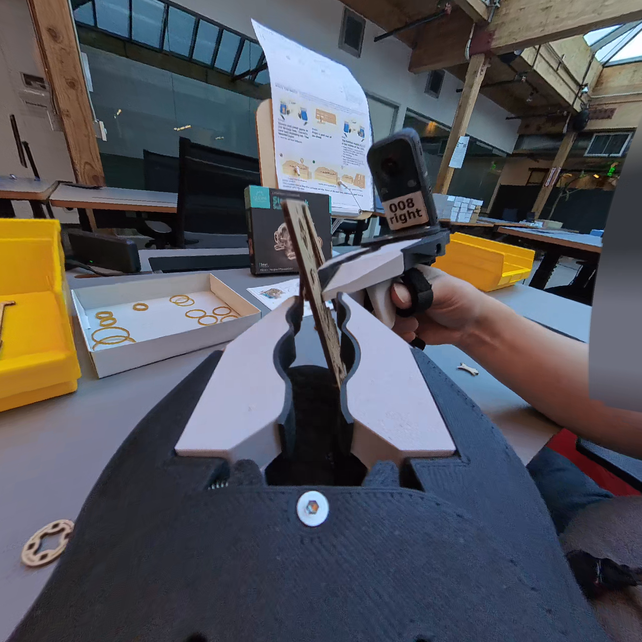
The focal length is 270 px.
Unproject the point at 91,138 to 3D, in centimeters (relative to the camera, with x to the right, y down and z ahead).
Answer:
(-170.5, -135.9, 200.4)

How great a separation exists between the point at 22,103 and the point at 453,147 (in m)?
5.532

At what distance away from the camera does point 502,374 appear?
10.64 inches

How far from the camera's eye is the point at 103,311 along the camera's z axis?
0.375 metres

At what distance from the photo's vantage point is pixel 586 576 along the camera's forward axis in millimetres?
187

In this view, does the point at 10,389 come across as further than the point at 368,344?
Yes

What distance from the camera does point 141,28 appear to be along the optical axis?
2905mm

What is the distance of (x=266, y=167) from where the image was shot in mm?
596

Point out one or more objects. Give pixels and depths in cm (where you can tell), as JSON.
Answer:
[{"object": "dark kit box", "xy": [278, 239], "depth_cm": 57.6}, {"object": "stand", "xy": [266, 144], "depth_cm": 58.9}, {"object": "loose wooden ring", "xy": [46, 542]}, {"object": "yellow bin", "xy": [31, 347]}]

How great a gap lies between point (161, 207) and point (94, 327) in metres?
1.456

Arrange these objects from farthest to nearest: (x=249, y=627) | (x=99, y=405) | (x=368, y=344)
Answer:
(x=99, y=405)
(x=368, y=344)
(x=249, y=627)

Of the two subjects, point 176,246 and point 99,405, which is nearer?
point 99,405

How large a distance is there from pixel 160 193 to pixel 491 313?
2.430 metres

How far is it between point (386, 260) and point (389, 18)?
6024 millimetres

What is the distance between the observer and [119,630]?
0.124ft

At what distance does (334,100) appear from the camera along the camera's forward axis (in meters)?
0.664

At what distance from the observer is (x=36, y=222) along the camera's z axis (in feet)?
1.209

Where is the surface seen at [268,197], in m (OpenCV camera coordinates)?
(-0.107, -0.251, 0.548)
